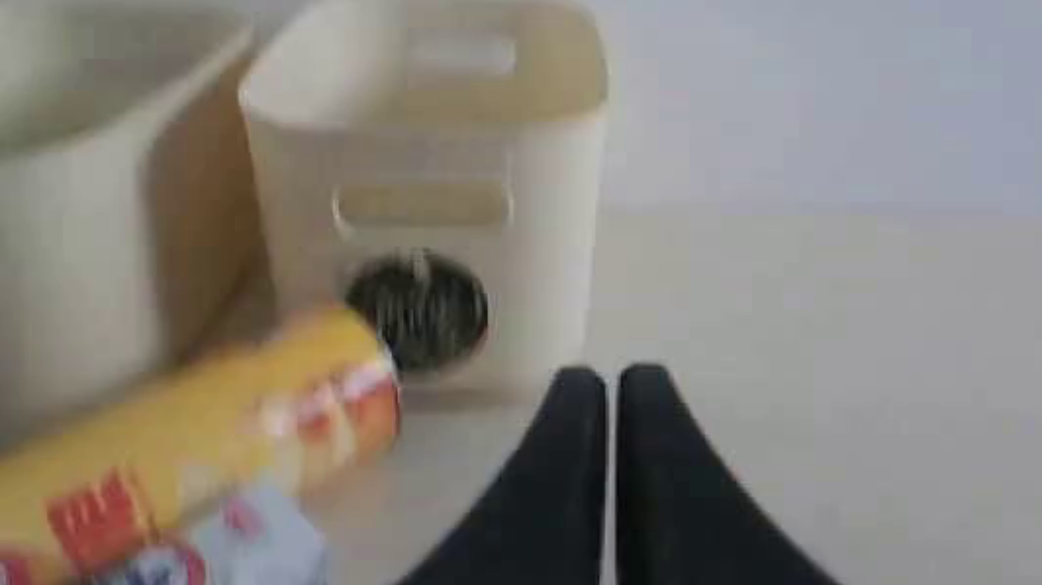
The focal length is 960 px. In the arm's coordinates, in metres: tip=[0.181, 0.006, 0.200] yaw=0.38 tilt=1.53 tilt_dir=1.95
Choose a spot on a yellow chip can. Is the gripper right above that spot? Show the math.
Yellow chip can: at (194, 449)
Going straight down, the gripper lands: below the image
Error right in the image ≈ -0.151 m
Error up in the image ≈ 0.195 m
Image right, in the arm's axes = (cos(yaw), sin(yaw)) = (cos(0.38), sin(0.38)) = (0.929, 0.371)
Image up, in the arm's axes = (-sin(yaw), cos(yaw)) = (-0.371, 0.929)
Move = error right · image right + error up · image up = -0.151 · (0.929, 0.371) + 0.195 · (-0.371, 0.929) = (-0.213, 0.125) m
Goal = tip + move = (0.181, 0.006) + (-0.213, 0.125) = (-0.032, 0.131) m
Length of the move = √((-0.213)² + 0.125²) = 0.247 m
Lined up (within 0.02 m)? 0.247 ≥ 0.02, so no
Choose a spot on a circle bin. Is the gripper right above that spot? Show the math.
Circle bin: at (422, 179)
Going straight down, the gripper lands: below the image
Error right in the image ≈ -0.084 m
Error up in the image ≈ 0.297 m
Image right, in the arm's axes = (cos(yaw), sin(yaw)) = (cos(0.38), sin(0.38)) = (0.929, 0.371)
Image up, in the arm's axes = (-sin(yaw), cos(yaw)) = (-0.371, 0.929)
Move = error right · image right + error up · image up = -0.084 · (0.929, 0.371) + 0.297 · (-0.371, 0.929) = (-0.188, 0.245) m
Goal = tip + move = (0.181, 0.006) + (-0.188, 0.245) = (-0.007, 0.251) m
Length of the move = √((-0.188)² + 0.245²) = 0.309 m
Lined up (within 0.02 m)? 0.309 ≥ 0.02, so no
